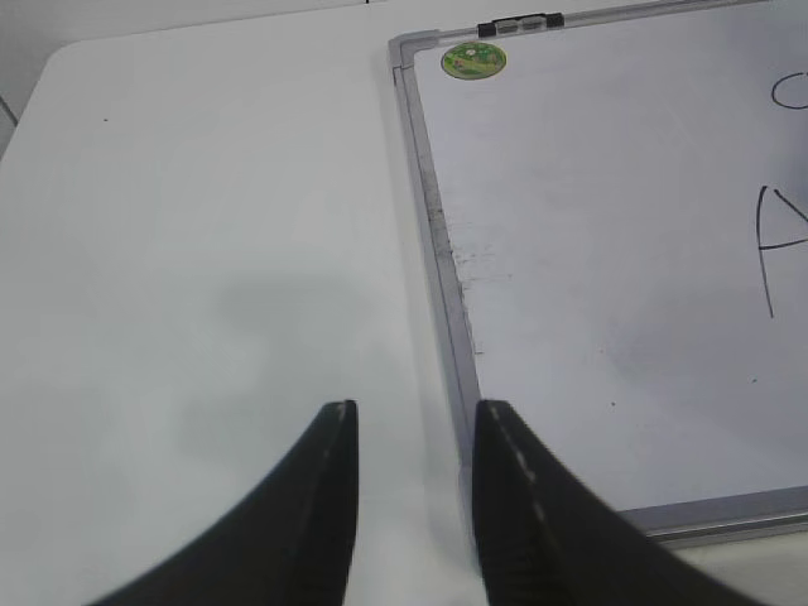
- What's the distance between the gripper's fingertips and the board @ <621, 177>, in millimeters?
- 365mm
